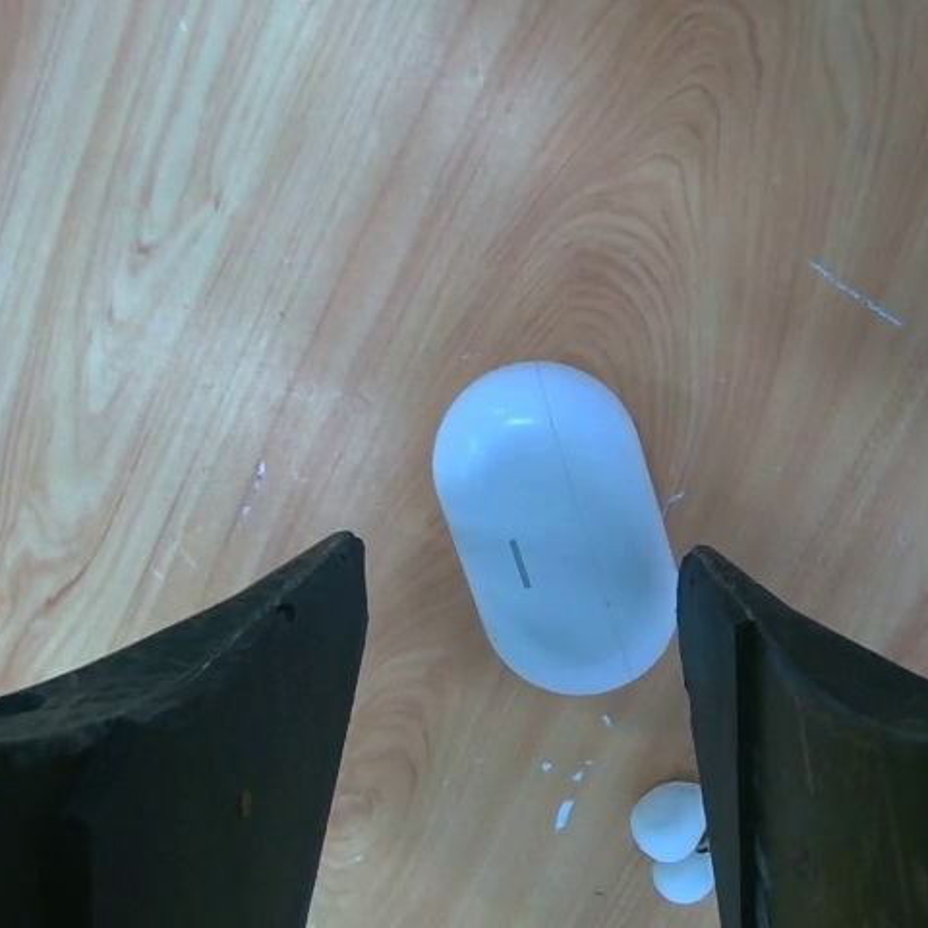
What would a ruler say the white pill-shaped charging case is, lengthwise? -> 0.066 m
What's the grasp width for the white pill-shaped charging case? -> 0.038 m
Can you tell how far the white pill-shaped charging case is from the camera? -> 0.150 m
